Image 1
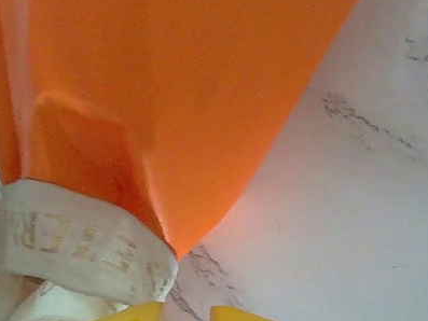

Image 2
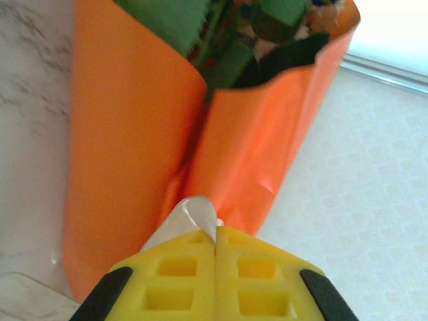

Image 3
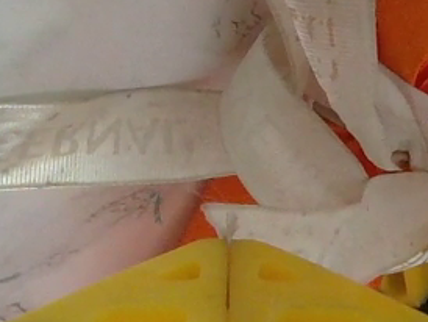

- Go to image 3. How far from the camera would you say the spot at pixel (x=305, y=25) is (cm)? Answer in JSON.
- {"estimate_cm": 10.6}
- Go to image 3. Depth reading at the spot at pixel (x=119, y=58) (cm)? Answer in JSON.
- {"estimate_cm": 13.8}
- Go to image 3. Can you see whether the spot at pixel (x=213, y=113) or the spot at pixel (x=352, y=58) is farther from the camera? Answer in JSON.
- {"estimate": "spot at pixel (x=213, y=113)"}
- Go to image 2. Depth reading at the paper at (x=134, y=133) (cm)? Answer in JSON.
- {"estimate_cm": 10.4}
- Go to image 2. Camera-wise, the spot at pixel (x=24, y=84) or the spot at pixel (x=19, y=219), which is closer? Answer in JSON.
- {"estimate": "spot at pixel (x=24, y=84)"}
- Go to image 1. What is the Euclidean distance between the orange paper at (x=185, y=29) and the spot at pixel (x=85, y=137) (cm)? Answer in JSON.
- {"estimate_cm": 3.5}
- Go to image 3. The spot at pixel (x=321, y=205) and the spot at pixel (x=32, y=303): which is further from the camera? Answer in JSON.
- {"estimate": "spot at pixel (x=32, y=303)"}
